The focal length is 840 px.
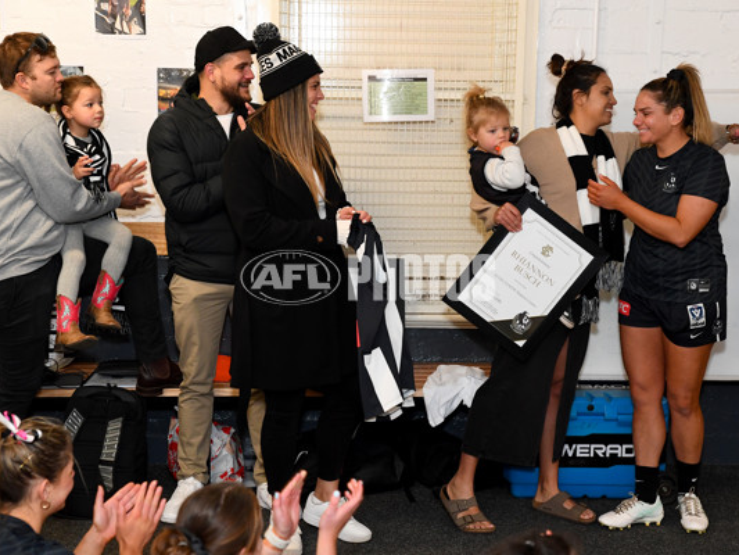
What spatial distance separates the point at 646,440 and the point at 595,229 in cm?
84

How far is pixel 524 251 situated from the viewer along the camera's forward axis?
3.03m

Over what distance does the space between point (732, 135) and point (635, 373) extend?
98cm

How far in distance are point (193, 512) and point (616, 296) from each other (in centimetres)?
240

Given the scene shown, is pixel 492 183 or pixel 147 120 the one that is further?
pixel 147 120

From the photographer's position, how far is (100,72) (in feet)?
11.5

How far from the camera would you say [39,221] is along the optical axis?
9.86 feet

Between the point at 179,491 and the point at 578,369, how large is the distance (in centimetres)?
158

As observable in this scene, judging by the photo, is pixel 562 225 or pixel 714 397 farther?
pixel 714 397

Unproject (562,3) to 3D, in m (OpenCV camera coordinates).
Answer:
(0.81, -1.15, 3.54)

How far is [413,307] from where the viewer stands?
12.2 feet

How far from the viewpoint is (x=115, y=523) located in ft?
6.60

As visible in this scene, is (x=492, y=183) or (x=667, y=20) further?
(x=667, y=20)

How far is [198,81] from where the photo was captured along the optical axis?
3129 mm

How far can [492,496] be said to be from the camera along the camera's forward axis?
347 centimetres

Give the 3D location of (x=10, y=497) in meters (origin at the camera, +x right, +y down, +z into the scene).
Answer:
(-0.83, 0.51, 1.95)

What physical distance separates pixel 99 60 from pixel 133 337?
1166 millimetres

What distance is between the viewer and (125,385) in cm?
344

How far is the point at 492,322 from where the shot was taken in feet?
10.1

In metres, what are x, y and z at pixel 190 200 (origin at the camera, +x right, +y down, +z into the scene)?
(-0.63, -0.27, 2.95)

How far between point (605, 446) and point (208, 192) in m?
1.85
